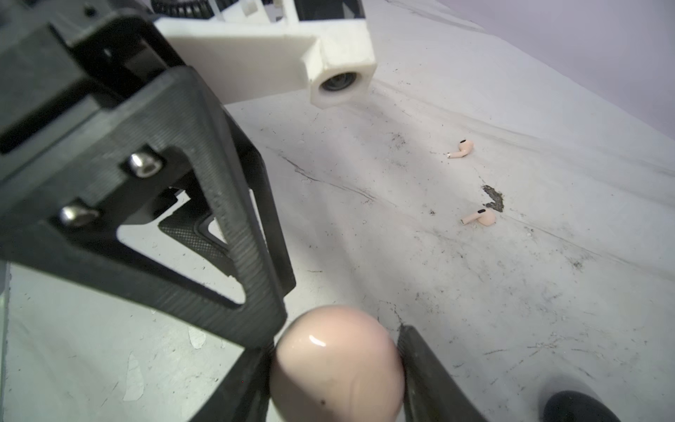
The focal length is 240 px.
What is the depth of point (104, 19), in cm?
6.0
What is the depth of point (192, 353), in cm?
18.1
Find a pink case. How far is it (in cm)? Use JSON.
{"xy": [336, 364], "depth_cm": 7.4}
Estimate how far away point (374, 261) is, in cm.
22.0
